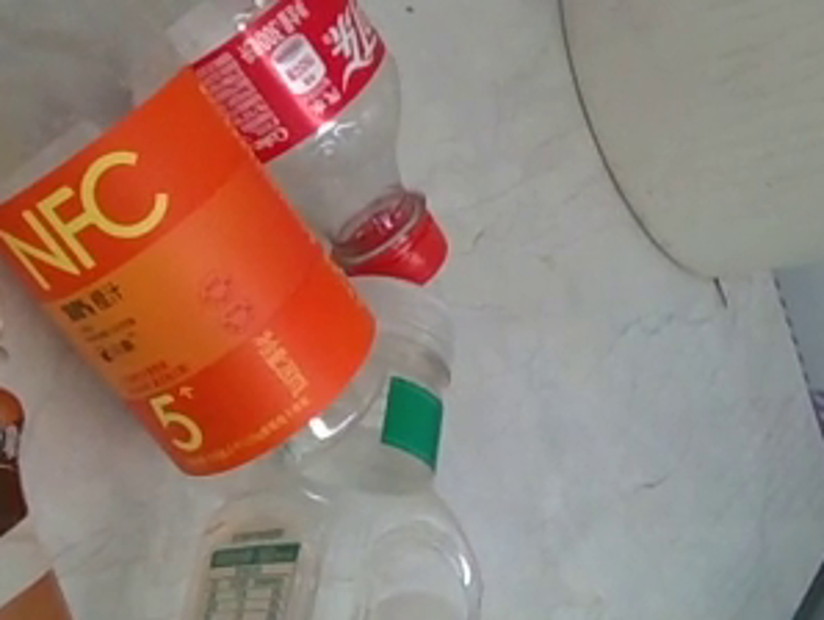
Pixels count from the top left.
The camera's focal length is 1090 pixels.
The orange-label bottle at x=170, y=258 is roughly seventy-two millimetres across.
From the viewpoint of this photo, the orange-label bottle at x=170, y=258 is two hundred eighteen millimetres away.
